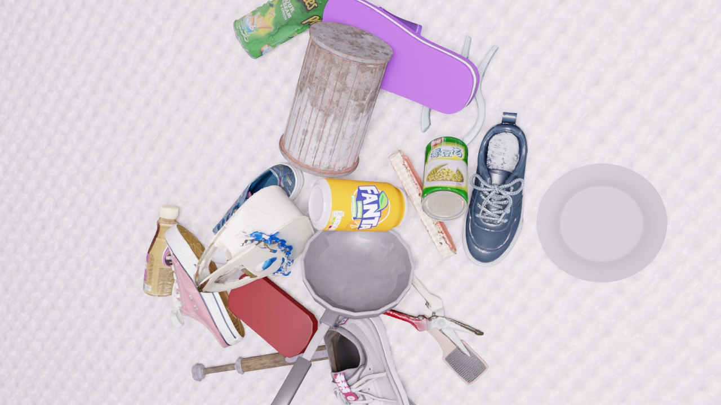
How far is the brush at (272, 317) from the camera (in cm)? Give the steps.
Opposite edges: (231, 290), (304, 351)
Actual span across the line of sight ≈ 16.6 cm
Apparent span = √((304 − 231)² + (351 − 290)²) = 95 px
Focal length ≈ 520 px
Distance = focal length × actual span ÷ apparent span = 520 × 16.6 ÷ 95 = 90.9 cm
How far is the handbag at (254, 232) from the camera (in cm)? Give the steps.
Opposite edges: (285, 191), (197, 290)
Actual span across the line of sight ≈ 20.7 cm
Apparent span = √((285 − 197)² + (290 − 191)²) = 132 px
Distance = focal length × actual span ÷ apparent span = 520 × 20.7 ÷ 132 = 81.5 cm
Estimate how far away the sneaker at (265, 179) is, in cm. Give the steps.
Opposite edges: (212, 260), (303, 175)
Actual span across the line of sight ≈ 21.6 cm
Apparent span = √((303 − 212)² + (260 − 175)²) = 125 px
Distance = focal length × actual span ÷ apparent span = 520 × 21.6 ÷ 125 = 89.9 cm
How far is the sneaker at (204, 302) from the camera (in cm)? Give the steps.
Opposite edges: (167, 229), (227, 347)
Actual span across the line of sight ≈ 23.6 cm
Apparent span = √((227 − 167)² + (347 − 229)²) = 132 px
Distance = focal length × actual span ÷ apparent span = 520 × 23.6 ÷ 132 = 93.0 cm
